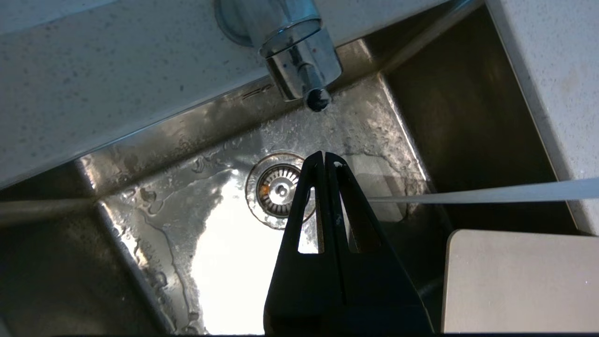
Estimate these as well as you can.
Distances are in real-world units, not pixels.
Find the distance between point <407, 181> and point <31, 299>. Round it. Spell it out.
forty-nine centimetres
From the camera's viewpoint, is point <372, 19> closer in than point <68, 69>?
no
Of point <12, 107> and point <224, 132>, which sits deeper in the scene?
point <224, 132>
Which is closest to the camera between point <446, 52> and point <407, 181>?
point <446, 52>
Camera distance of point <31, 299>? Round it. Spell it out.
twenty-four centimetres
